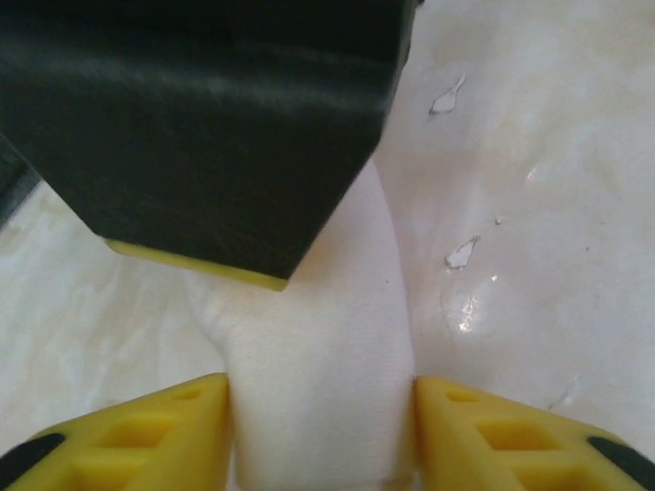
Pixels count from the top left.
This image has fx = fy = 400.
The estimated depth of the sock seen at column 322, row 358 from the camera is 8.9 cm.
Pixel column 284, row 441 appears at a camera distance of 8.5 cm.
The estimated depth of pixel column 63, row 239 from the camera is 16.3 cm.
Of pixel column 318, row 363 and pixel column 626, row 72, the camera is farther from pixel column 626, row 72.
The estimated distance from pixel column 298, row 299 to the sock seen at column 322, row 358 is 1.4 cm.
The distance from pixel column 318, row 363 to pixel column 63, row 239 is 13.2 cm.
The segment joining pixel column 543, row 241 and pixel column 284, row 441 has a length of 8.5 cm.
